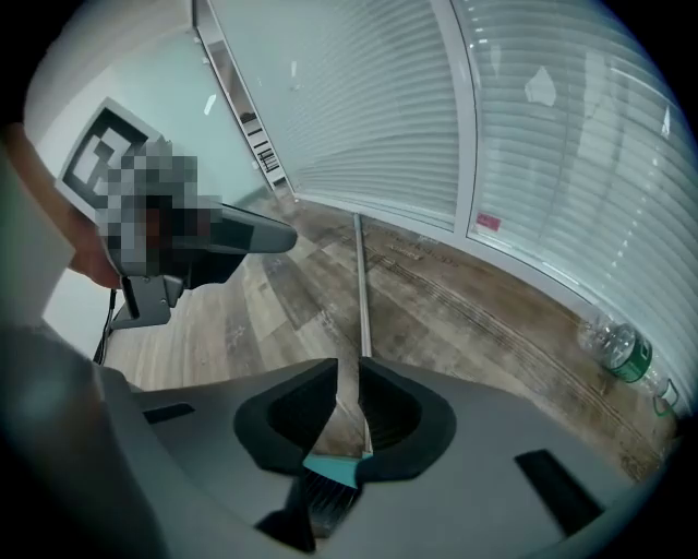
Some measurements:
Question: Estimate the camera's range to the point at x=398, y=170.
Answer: 43.2 centimeters

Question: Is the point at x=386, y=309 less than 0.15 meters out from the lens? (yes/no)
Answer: No

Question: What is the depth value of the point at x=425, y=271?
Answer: 37.2 centimeters

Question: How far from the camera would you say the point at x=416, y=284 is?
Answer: 35.5 centimeters

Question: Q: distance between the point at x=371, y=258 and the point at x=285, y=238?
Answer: 33.9 centimeters

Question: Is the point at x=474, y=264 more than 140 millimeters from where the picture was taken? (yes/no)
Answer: Yes

